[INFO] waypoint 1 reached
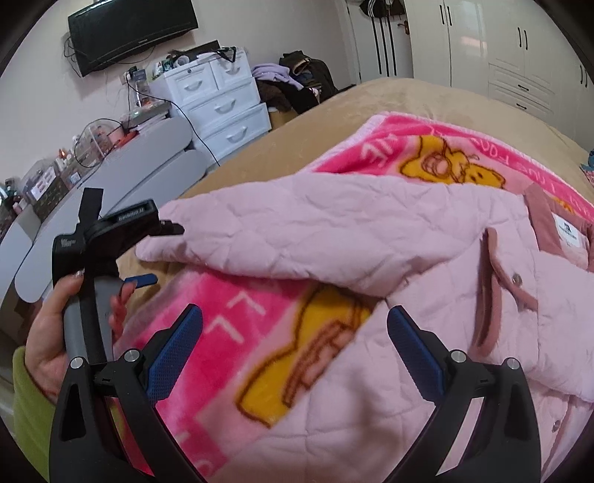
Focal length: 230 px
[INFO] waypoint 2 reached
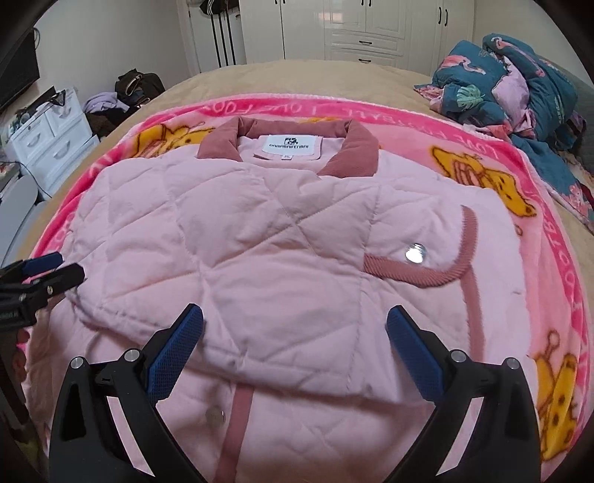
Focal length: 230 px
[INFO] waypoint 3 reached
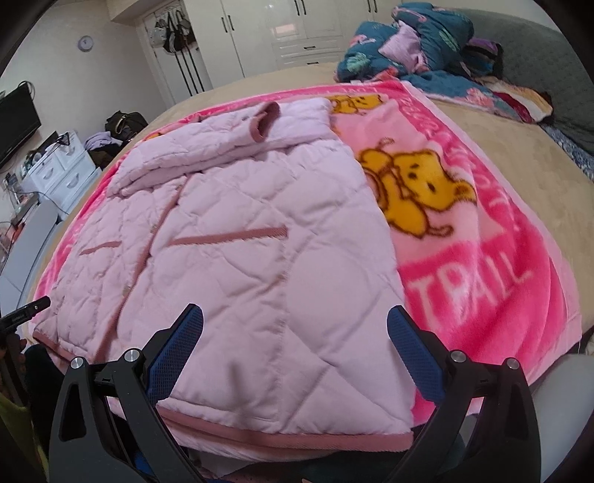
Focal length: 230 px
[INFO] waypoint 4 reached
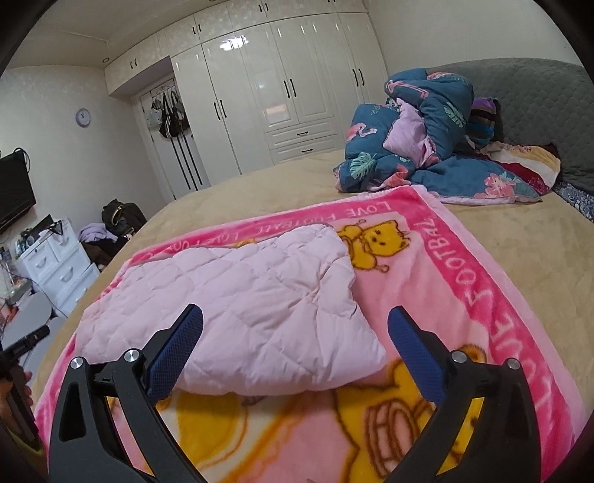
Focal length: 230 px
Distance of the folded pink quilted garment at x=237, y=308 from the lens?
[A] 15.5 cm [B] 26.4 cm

[B] 26.4 cm

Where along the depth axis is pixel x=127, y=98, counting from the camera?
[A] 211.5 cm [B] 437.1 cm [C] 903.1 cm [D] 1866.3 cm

[A] 211.5 cm

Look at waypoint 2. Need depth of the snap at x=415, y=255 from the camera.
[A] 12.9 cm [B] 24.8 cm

[A] 12.9 cm

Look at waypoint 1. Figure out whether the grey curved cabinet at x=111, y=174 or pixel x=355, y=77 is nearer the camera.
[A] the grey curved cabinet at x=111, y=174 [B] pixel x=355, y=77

[A] the grey curved cabinet at x=111, y=174

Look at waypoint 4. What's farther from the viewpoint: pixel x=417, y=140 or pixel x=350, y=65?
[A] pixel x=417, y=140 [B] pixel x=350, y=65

[B] pixel x=350, y=65

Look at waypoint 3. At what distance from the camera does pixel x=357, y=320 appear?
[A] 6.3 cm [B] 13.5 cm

[B] 13.5 cm

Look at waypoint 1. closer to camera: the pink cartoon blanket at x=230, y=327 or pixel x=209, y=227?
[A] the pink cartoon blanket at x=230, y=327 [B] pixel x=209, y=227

[A] the pink cartoon blanket at x=230, y=327

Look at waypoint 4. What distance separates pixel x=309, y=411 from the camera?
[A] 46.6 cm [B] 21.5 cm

[B] 21.5 cm

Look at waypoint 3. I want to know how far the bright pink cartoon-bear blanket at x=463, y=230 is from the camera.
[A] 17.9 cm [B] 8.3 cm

[A] 17.9 cm

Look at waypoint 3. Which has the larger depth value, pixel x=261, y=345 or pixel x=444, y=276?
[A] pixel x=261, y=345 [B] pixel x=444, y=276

[B] pixel x=444, y=276

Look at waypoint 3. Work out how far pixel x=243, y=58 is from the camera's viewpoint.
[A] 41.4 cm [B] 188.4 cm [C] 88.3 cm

[B] 188.4 cm

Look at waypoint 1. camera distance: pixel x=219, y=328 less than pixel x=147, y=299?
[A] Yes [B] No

[A] Yes

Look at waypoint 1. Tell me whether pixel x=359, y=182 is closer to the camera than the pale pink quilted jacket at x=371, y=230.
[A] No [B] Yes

[A] No

